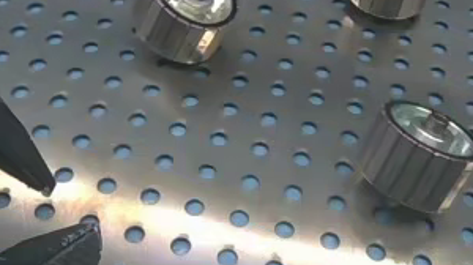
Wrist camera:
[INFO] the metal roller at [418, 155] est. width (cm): 4
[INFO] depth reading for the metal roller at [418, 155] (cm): 20
